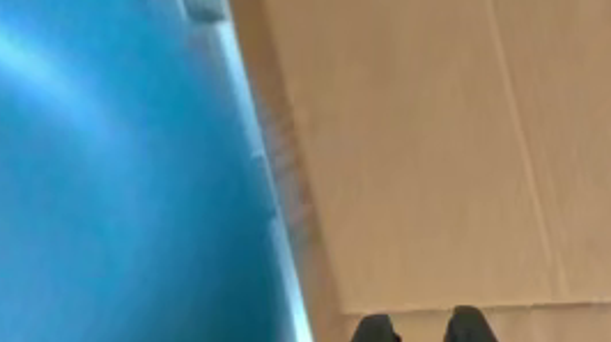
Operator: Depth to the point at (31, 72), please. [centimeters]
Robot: 31.3 centimeters
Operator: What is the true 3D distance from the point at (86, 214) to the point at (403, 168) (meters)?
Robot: 0.237 meters
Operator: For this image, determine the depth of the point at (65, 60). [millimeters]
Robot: 315 millimeters
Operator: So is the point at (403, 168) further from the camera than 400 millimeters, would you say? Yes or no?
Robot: yes
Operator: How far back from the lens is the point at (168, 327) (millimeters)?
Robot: 327 millimeters
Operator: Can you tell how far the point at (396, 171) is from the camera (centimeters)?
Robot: 50.8 centimeters
